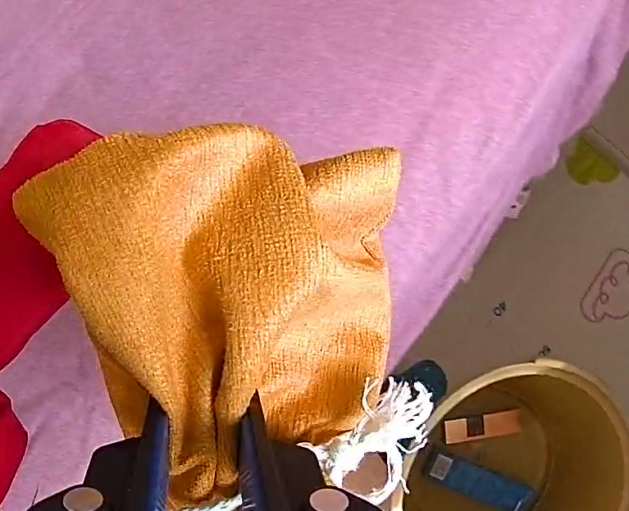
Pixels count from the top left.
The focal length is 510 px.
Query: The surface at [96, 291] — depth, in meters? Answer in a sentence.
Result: The distance between the lens and the surface at [96, 291] is 0.091 m.
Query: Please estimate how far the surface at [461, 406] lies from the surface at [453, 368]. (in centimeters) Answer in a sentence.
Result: The segment joining the surface at [461, 406] and the surface at [453, 368] has a length of 7.0 cm.
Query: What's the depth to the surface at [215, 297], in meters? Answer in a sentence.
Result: The surface at [215, 297] is at a depth of 0.101 m.
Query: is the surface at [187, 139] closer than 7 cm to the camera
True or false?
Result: False.
